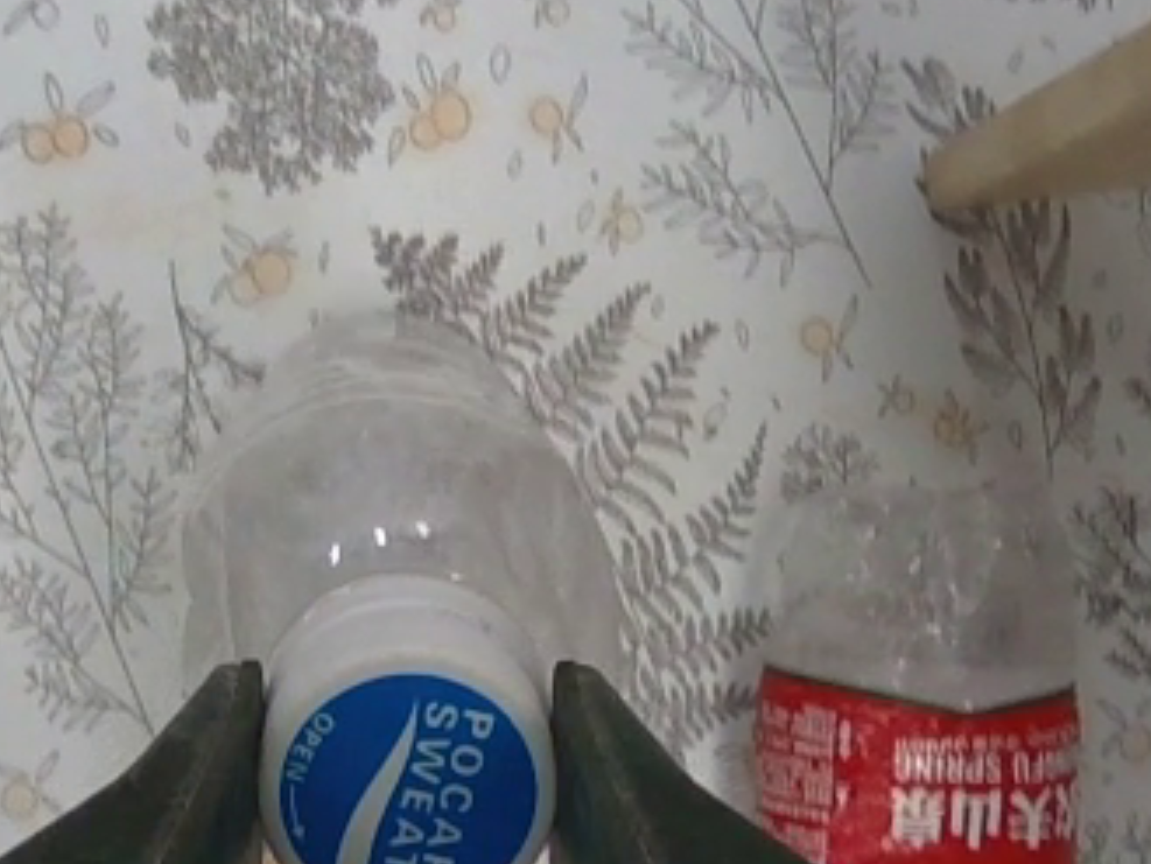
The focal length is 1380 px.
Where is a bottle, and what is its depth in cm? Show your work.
Location: (921, 711)
Endpoints: (758, 731), (1076, 709)
Size in the image = sqrt((1076 - 758)**2 + (731 - 709)**2) = 319 px
Real size ~ 7.1 cm
Distance from the camera = focal length * real size / size in the image = 1380 * 7.1 / 319 = 30.7 cm
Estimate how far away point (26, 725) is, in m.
0.35
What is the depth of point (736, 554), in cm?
35.2
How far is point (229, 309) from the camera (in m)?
0.35
